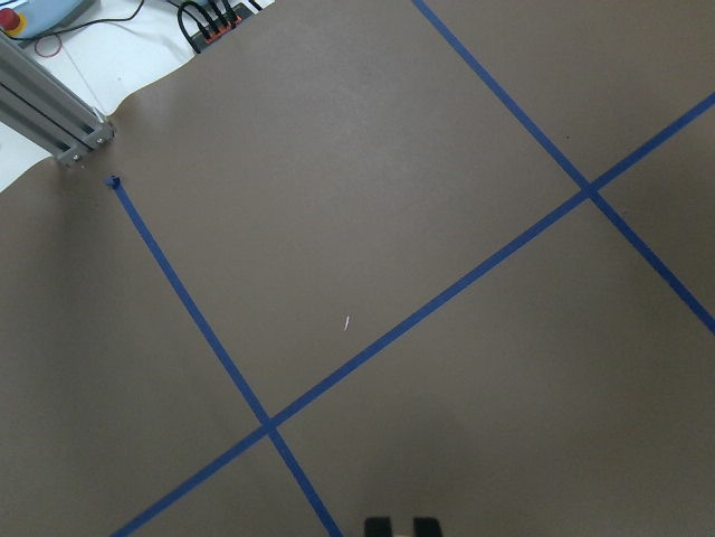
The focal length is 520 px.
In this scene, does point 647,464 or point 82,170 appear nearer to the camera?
point 647,464

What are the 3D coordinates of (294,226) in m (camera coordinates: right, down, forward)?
(-0.068, -0.042, 0.545)

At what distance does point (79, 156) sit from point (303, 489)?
0.44 metres

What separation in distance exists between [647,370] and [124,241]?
542 mm

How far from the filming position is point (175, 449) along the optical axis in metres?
0.51

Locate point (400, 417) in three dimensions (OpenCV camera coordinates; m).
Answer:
(0.039, 0.142, 0.488)

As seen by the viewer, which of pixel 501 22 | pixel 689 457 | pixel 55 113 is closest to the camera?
pixel 689 457

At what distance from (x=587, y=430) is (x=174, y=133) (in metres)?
0.53

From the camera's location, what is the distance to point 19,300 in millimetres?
565

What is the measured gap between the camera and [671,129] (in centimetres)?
51.8

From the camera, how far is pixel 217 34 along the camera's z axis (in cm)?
69.3

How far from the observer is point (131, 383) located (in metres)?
0.53

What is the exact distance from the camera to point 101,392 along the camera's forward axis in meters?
0.53

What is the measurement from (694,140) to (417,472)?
0.42 metres

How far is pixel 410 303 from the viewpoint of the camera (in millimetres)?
511

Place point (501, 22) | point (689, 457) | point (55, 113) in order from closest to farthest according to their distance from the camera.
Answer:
1. point (689, 457)
2. point (55, 113)
3. point (501, 22)

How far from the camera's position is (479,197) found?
52.6 centimetres

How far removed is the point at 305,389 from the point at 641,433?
1.013ft

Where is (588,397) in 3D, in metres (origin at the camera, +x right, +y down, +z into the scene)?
(0.209, 0.119, 0.471)

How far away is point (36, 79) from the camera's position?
479 mm

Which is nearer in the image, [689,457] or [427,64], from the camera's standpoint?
[689,457]

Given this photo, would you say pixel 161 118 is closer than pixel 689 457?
No

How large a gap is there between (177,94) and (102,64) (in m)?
0.23
